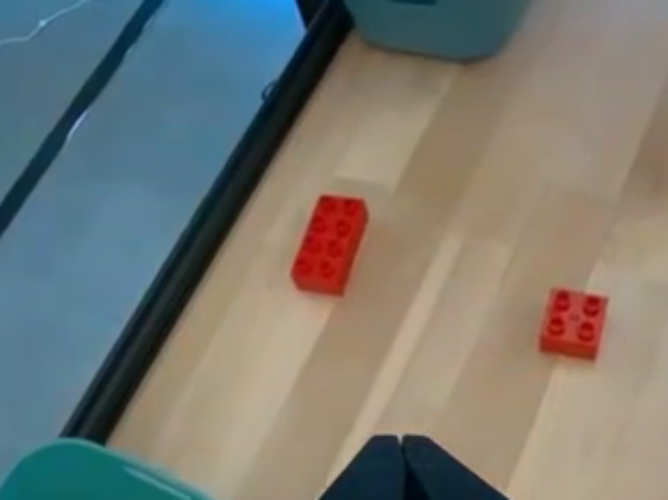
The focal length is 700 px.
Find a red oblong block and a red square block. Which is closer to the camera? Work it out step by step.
Red oblong block: pixel (329, 245), depth ≈ 45.0 cm
Red square block: pixel (574, 325), depth ≈ 38.8 cm
Compare the depths: 38.8 < 45.0
Closer: red square block
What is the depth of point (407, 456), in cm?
9.7
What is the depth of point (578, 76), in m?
0.49
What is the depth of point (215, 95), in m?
1.80
